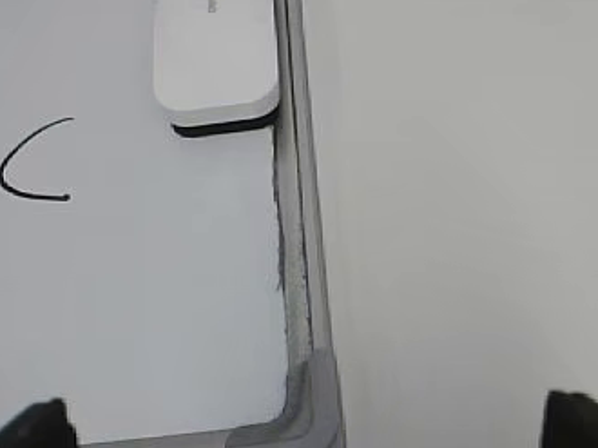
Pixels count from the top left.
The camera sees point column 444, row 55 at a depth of 0.45 meters.
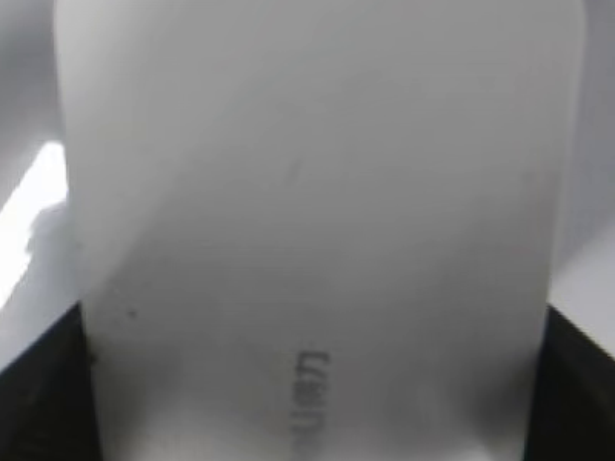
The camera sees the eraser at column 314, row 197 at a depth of 0.09 meters.
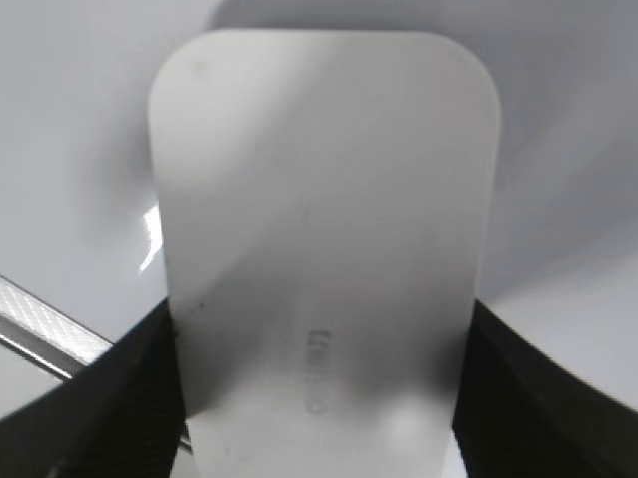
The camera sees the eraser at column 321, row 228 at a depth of 0.10 meters.
